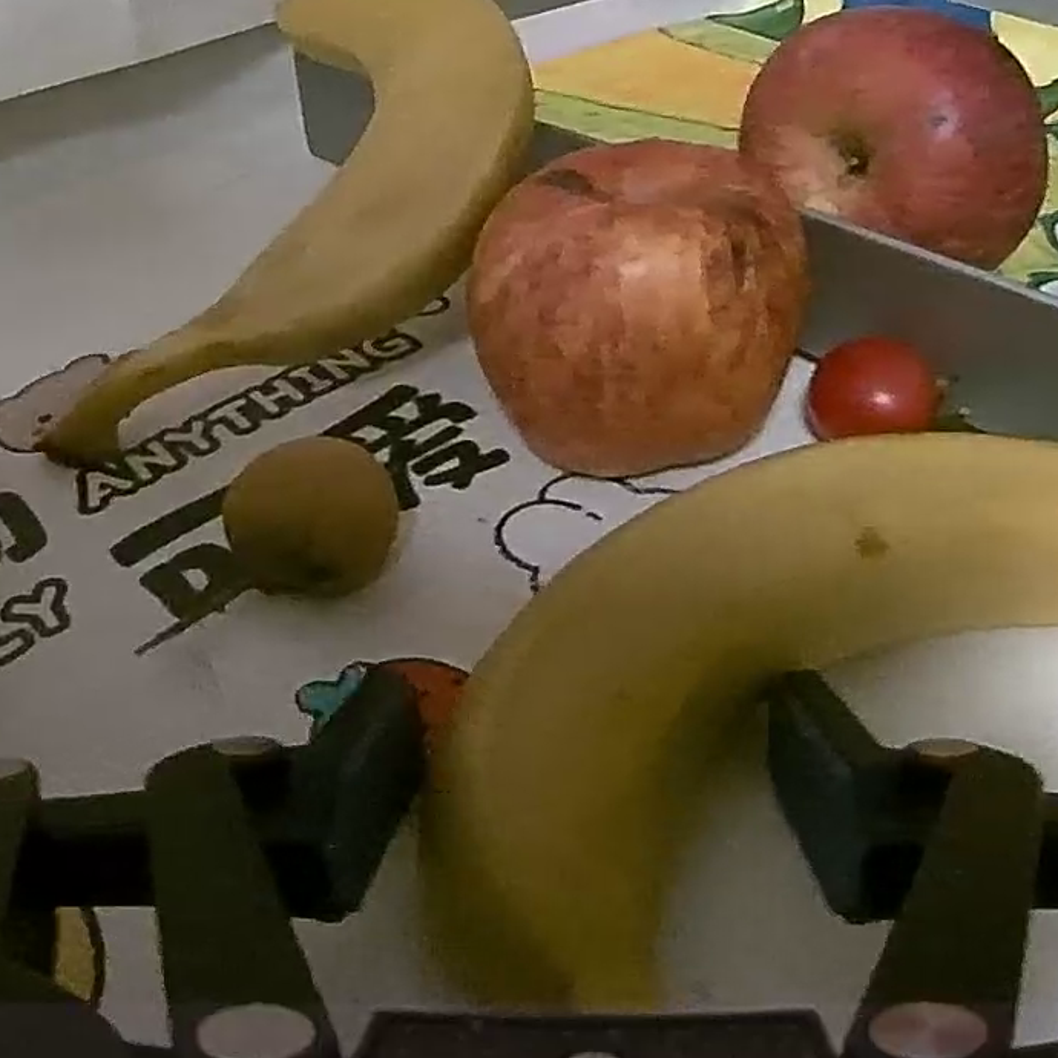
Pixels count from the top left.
the red apple at 637,281 width (real) (cm): 6.0
the red apple at 637,281 range from camera (cm): 18.6
depth to the banana at 577,745 (cm): 12.4
